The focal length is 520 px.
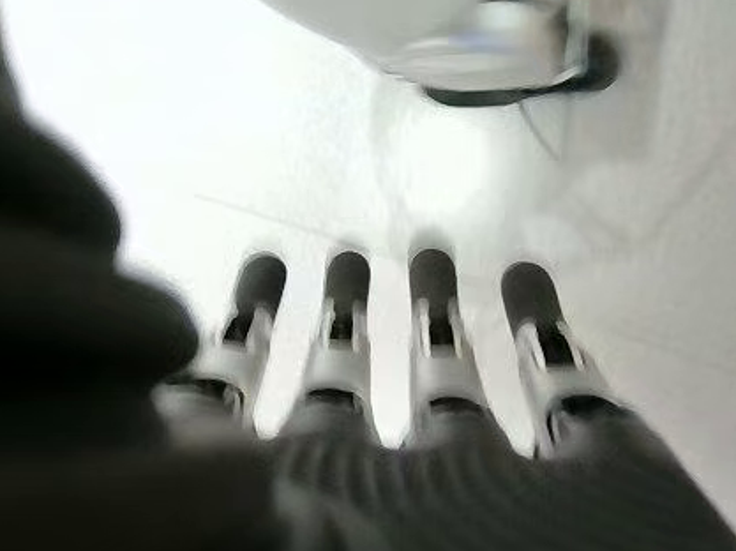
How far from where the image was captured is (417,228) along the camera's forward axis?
53.1 cm

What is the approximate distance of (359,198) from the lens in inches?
21.15

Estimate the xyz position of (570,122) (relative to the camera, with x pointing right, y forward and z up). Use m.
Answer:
(0.179, 0.475, 0.136)

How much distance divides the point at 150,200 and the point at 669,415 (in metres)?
0.588

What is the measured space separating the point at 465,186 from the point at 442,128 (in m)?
0.059

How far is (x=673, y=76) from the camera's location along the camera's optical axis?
1.473ft

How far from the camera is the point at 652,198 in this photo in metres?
0.476

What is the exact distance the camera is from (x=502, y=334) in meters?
0.537

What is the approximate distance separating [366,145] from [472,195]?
0.115 meters

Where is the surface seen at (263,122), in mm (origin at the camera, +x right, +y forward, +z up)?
(-108, 539, 158)

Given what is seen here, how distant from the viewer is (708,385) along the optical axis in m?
0.507

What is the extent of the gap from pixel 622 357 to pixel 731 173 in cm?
18.7

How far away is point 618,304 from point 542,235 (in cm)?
9.6

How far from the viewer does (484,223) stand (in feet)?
1.689

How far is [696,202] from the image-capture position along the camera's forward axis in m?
0.469

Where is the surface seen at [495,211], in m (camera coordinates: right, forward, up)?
(0.121, 0.509, 0.062)

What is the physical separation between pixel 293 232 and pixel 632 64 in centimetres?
34.8

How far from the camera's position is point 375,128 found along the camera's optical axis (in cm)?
51.6
